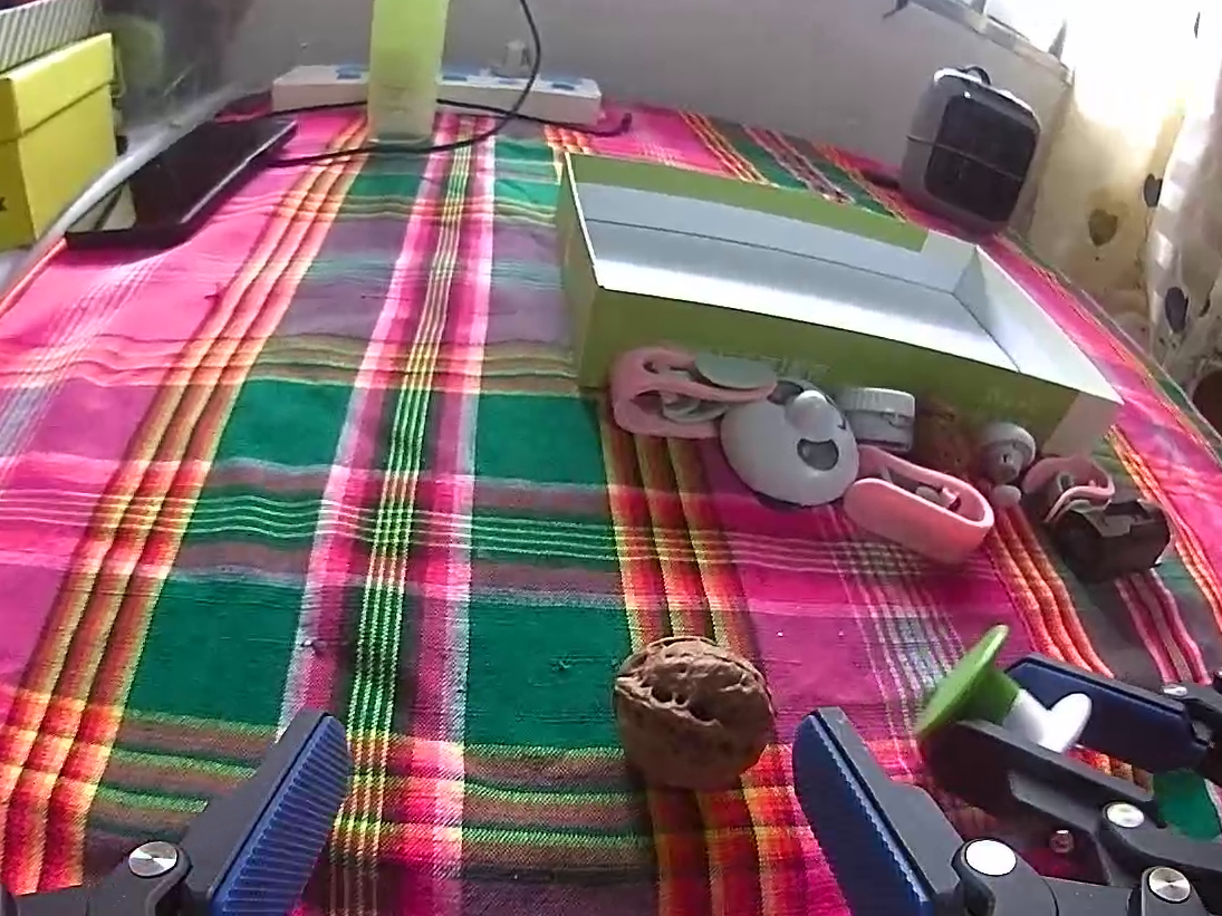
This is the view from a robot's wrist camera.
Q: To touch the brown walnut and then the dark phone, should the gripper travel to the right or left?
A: left
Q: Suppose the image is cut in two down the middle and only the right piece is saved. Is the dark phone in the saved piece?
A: no
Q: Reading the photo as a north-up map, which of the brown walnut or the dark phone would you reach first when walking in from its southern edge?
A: the brown walnut
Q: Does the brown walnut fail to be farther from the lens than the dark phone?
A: yes
